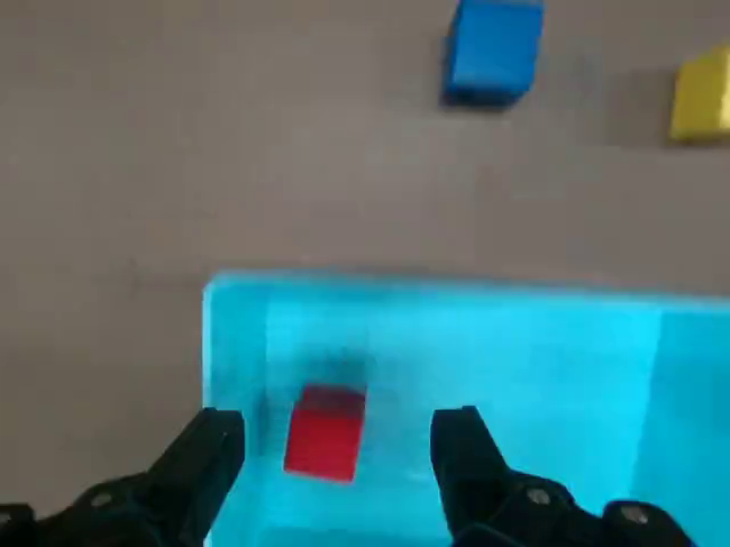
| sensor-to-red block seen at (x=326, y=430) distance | 29 centimetres |
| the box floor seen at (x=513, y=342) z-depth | 33 centimetres |
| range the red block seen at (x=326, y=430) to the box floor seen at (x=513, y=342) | 15 centimetres |
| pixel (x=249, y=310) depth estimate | 29 centimetres |
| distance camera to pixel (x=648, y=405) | 34 centimetres |
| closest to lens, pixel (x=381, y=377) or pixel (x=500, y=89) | Pixel (x=500, y=89) |
